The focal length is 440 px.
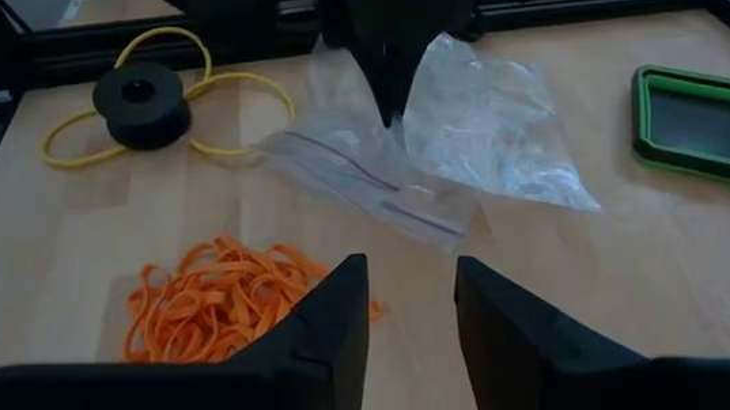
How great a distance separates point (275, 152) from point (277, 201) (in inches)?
2.02

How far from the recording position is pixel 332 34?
0.227 meters

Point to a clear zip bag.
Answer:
(484, 124)

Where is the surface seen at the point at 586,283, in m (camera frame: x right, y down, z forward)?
(0.141, 0.050, 0.281)

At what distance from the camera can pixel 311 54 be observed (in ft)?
1.439

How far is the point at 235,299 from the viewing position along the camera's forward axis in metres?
0.261

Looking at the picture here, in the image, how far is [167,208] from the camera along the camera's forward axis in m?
0.325

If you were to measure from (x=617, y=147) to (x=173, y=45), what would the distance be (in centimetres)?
40.8

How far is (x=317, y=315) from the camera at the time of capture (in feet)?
0.238

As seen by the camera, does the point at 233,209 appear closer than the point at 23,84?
Yes

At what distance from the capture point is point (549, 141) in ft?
1.167

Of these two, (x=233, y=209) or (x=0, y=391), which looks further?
(x=233, y=209)

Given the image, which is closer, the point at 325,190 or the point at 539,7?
the point at 325,190

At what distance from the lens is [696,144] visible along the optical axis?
0.345 m

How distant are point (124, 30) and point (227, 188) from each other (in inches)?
9.14

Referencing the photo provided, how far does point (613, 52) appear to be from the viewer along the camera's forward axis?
436 mm

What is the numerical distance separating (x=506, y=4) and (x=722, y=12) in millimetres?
235

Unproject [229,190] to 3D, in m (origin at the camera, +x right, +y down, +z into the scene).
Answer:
(-0.103, -0.011, 0.335)
